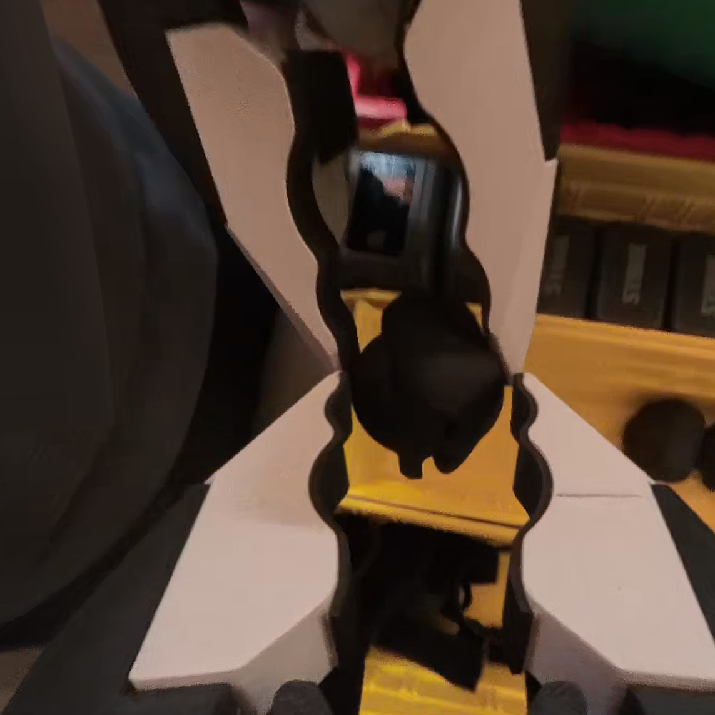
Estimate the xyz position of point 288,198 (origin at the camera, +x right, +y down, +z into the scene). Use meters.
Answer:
(-0.016, -0.038, 0.137)

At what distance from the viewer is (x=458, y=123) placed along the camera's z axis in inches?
4.60

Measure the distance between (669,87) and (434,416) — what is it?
0.302m

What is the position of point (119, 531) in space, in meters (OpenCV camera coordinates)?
(-0.118, 0.091, 0.268)

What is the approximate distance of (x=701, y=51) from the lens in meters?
0.252

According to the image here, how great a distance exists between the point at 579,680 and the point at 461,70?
11.6 centimetres

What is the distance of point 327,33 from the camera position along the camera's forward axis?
0.145 m

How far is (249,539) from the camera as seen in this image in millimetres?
82

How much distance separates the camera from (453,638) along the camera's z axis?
0.274 m

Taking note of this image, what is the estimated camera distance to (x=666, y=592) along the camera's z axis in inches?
2.46

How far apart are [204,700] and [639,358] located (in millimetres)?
275

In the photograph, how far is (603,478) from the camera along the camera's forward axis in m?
0.085

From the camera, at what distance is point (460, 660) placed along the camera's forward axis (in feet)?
0.870

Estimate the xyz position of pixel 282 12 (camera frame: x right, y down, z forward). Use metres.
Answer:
(-0.015, -0.078, 0.133)

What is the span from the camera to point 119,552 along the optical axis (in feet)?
1.013
